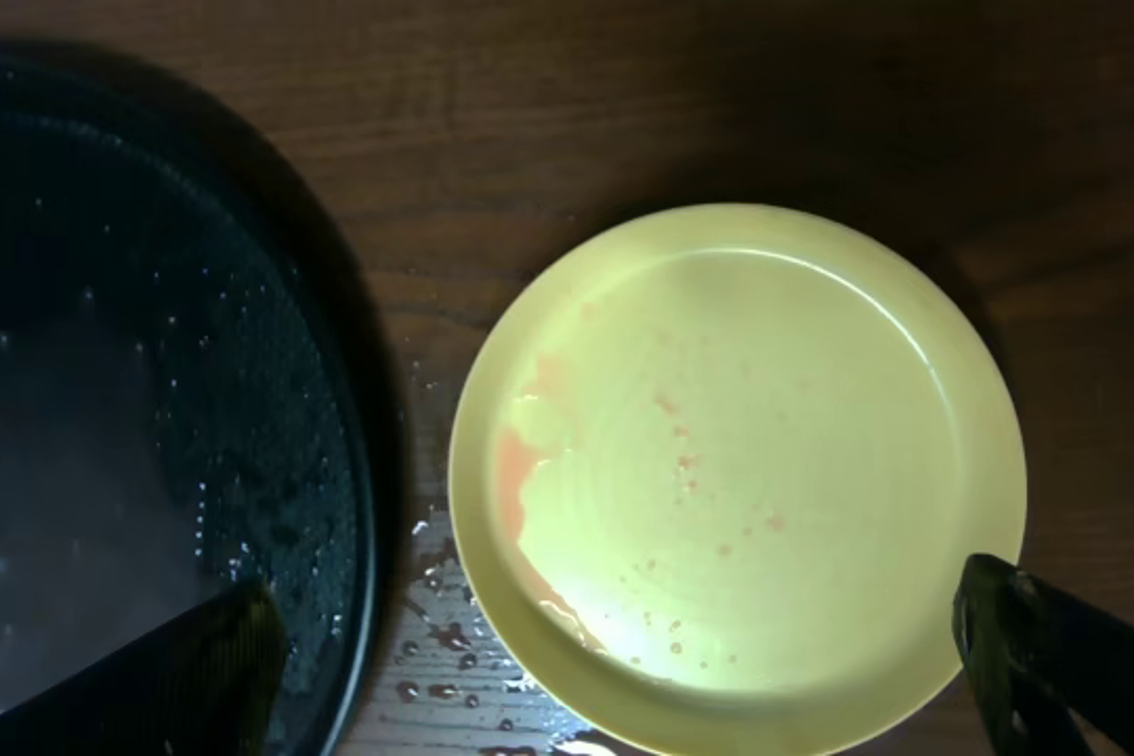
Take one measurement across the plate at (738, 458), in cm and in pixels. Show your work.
Actual size: about 18.9 cm
Opposite edges: (450, 478), (1023, 478)
Size in the image = 1023 - 450 = 573 px
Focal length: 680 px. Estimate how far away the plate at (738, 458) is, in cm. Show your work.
Distance = focal length * actual size / size in the image = 680 * 18.9 / 573 = 22.4 cm
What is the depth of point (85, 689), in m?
0.065
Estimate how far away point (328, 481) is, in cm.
26.4
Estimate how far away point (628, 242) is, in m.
0.228
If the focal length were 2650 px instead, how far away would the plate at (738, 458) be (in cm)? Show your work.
Distance = focal length * actual size / size in the image = 2650 * 18.9 / 573 = 87.4 cm
